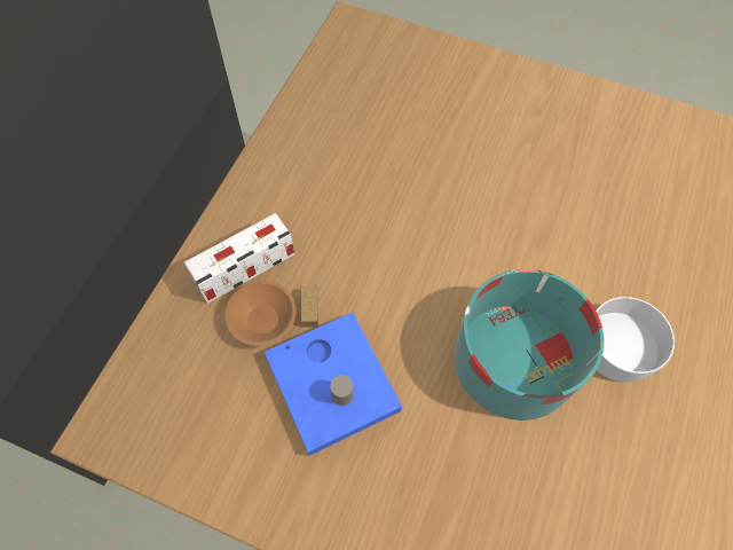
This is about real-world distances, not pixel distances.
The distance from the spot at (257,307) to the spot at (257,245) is 8.5cm.
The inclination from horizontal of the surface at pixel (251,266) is 90 deg.
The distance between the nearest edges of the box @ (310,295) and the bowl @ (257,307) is 0.7cm.
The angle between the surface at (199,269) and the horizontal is 0 deg.
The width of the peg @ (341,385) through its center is 2.7cm.
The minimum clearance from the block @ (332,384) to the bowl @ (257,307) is 0.5cm.
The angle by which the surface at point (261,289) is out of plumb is 42 deg.
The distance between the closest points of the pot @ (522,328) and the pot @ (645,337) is 0.9cm.
